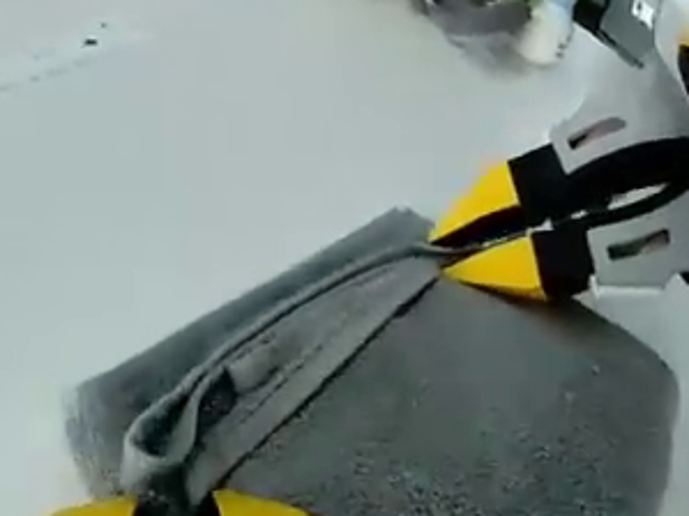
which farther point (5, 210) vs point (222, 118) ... point (222, 118)
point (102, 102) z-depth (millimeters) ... 229
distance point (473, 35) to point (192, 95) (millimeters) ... 384
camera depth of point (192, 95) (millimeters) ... 260
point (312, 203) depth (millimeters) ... 229
